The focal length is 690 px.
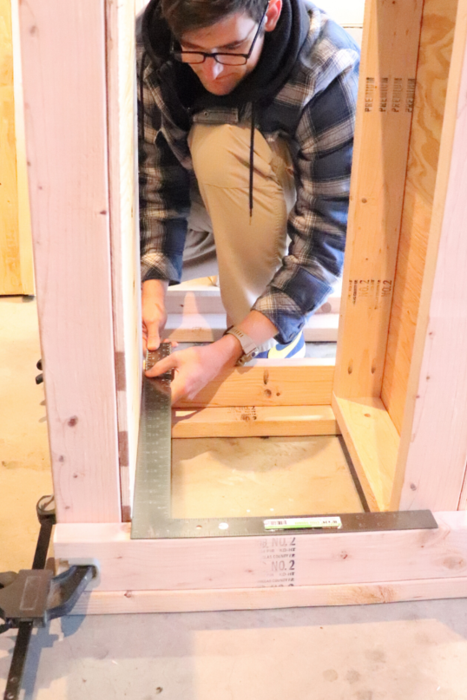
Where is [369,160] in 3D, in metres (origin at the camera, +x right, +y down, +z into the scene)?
(0.25, -0.35, 1.27)

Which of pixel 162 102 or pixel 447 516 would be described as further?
pixel 162 102

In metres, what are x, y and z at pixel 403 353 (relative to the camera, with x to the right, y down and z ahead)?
(0.33, 0.01, 1.35)

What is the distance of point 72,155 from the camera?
2.64 feet

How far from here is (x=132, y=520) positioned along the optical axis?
103 cm

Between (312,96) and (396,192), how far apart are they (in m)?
0.26

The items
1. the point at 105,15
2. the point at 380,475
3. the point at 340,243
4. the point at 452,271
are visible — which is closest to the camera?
the point at 105,15

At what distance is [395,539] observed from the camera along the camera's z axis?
3.41 feet

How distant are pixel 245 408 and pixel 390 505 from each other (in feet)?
1.47

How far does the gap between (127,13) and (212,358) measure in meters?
0.67

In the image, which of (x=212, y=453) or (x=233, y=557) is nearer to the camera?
(x=233, y=557)

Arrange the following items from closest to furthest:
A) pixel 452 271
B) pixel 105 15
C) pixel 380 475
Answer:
pixel 105 15
pixel 452 271
pixel 380 475

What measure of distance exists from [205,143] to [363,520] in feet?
2.86

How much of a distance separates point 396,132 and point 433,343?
50 centimetres

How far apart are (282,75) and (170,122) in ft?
0.97

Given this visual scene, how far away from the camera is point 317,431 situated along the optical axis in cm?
147

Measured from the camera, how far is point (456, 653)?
1.00 m

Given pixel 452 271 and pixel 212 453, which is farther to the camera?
pixel 212 453

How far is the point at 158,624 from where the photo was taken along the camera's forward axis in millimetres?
1034

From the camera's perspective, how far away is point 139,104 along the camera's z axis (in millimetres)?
1537

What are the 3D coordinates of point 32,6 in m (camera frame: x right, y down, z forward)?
(-0.22, -0.37, 0.74)

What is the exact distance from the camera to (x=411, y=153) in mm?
1271

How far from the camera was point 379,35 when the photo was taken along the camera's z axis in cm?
121
